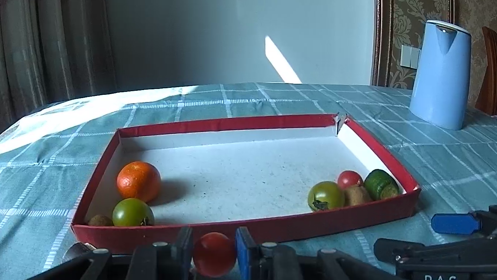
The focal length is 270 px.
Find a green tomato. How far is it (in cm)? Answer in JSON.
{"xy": [132, 213], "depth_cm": 20.1}
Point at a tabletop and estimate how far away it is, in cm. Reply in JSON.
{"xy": [23, 190], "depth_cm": 27.9}
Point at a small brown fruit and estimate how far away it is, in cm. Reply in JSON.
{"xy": [101, 220], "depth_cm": 20.2}
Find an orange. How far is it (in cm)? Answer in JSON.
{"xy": [138, 181], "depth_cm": 24.2}
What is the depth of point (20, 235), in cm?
21.4
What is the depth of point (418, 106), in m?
0.474
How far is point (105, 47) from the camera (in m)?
1.169
